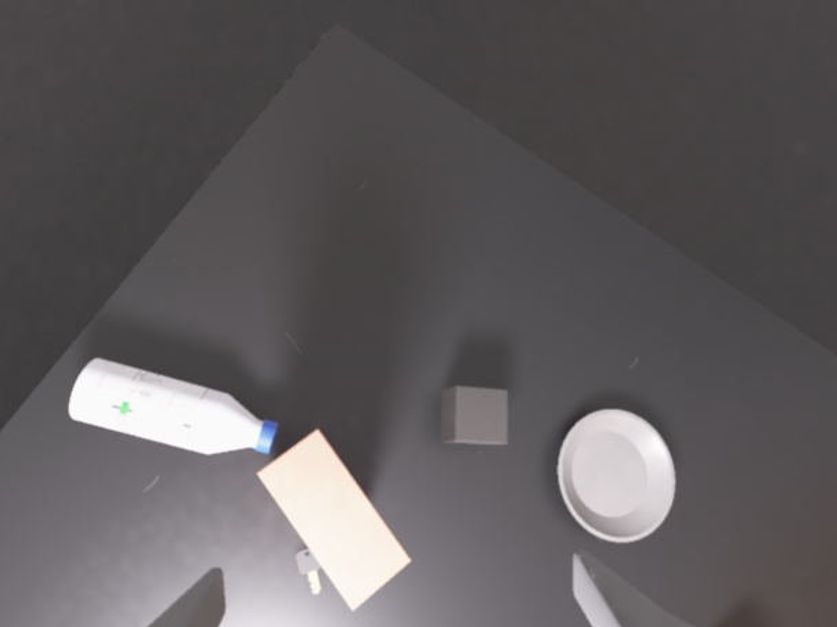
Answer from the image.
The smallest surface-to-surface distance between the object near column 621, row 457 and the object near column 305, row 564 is 0.26 meters.
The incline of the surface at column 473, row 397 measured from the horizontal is 0°.
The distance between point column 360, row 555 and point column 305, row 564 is 0.23 meters.
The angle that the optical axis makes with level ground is 70°.
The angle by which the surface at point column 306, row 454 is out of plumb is 90°.
